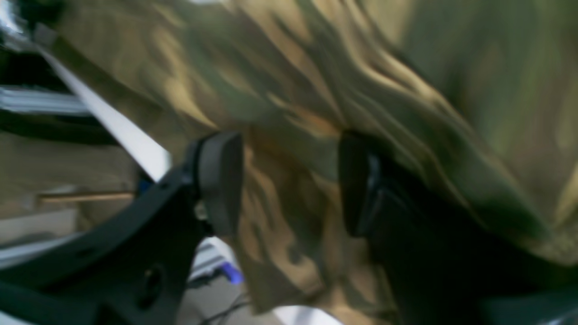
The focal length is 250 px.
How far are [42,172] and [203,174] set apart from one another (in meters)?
0.96

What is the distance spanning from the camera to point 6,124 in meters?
0.70

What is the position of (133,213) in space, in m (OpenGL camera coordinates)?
(-0.043, -0.014, -0.068)

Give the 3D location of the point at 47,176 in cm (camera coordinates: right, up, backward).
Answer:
(-73.1, -4.0, -73.7)

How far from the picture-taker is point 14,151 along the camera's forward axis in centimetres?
70.4

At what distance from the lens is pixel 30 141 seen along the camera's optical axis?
2.413ft

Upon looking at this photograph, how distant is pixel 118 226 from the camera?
0.06 metres

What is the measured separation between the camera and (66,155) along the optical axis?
786mm

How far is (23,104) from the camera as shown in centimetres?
67.3

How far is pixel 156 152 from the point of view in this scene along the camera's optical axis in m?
0.23

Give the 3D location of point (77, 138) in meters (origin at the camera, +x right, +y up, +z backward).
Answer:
(-0.713, 0.082, -0.823)

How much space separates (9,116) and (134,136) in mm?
816

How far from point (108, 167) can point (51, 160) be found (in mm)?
148

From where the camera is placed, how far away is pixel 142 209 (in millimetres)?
69

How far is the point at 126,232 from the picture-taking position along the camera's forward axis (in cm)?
6.1
